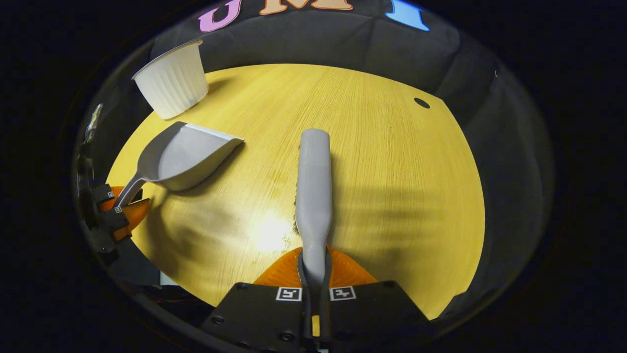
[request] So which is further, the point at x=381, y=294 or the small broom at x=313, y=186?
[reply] small broom at x=313, y=186
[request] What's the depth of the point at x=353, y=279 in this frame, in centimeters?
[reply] 7.5
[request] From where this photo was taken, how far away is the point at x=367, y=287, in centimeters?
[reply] 6.1
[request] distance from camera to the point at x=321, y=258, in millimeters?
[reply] 98
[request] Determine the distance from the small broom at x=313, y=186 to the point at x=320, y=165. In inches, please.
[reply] 0.9
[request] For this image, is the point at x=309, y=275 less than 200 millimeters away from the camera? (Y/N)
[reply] Y
